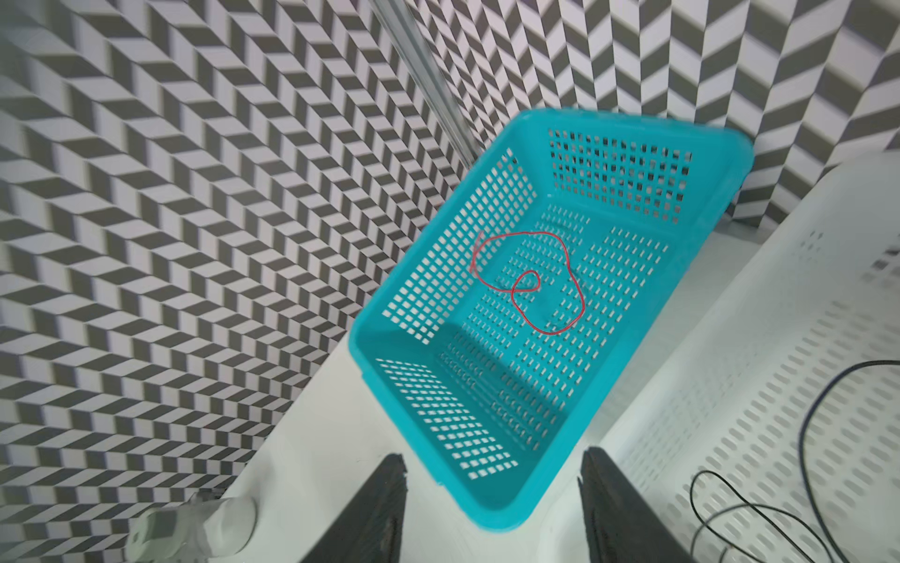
how wide the teal basket at (x=492, y=393) is? Answer in cm. Leave out the unit.
35.5
Of the teal basket at (x=492, y=393) and the white basket at (x=804, y=317), which is a longer way from the camera?
teal basket
I need the actual distance from the teal basket at (x=492, y=393) to the white basket at (x=804, y=317), not the on-screen one. Answer in cm. Leave out the unit.
29.0
